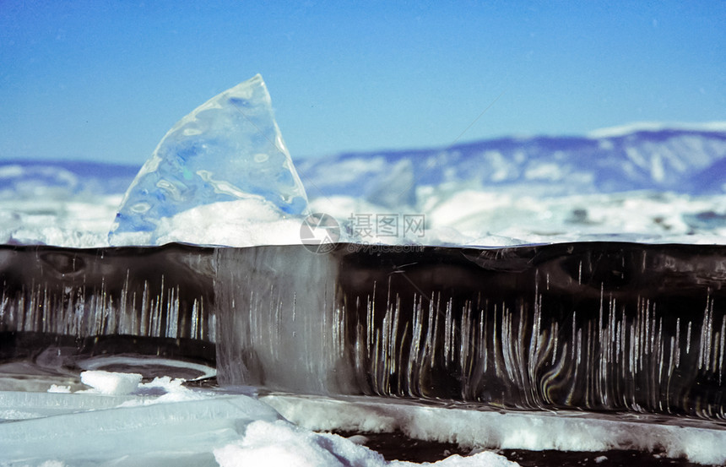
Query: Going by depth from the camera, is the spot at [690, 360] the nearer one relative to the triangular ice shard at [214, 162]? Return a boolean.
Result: true
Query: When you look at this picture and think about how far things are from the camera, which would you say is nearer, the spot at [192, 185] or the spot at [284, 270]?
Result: the spot at [284, 270]
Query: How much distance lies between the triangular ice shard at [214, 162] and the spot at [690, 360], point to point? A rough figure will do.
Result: about 1.3m
